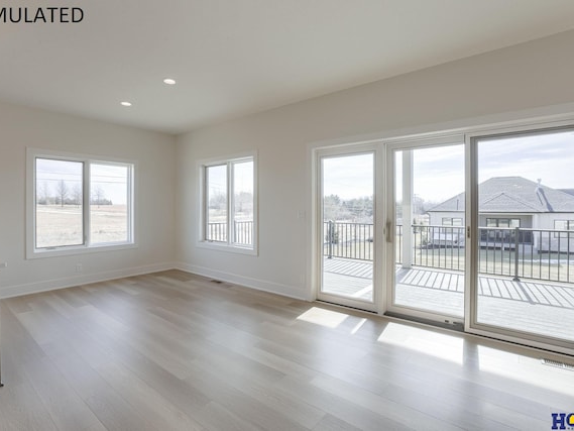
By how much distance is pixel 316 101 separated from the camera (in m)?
4.12

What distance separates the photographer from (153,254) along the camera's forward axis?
6.08 meters

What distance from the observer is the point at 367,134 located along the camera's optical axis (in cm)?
365

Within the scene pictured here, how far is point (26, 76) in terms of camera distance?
3417 mm

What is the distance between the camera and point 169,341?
2933mm

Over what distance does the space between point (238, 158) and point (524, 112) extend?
3.88 metres

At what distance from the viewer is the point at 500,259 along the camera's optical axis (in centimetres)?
302

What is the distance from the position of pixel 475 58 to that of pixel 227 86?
8.75 ft

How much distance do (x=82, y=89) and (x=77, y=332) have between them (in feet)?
9.34

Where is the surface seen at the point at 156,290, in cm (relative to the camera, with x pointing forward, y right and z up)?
(473, -199, -115)

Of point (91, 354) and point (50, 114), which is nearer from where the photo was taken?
point (91, 354)

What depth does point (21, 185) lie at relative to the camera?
4.51m

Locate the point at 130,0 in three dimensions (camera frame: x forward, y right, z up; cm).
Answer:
(219, -111, 152)

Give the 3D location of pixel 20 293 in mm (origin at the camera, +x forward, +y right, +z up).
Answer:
(4505, -3862, -1127)

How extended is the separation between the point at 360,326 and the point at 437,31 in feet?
9.49

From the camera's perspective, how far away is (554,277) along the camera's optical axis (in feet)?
9.16

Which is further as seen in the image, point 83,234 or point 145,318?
point 83,234

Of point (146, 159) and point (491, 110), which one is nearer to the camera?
point (491, 110)

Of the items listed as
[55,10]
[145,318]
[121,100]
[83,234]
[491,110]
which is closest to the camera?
[55,10]

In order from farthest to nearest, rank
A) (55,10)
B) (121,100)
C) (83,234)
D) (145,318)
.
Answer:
(83,234) → (121,100) → (145,318) → (55,10)

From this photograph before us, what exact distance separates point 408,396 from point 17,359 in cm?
311

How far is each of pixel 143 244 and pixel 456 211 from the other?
5.32 m

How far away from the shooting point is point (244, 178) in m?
5.23
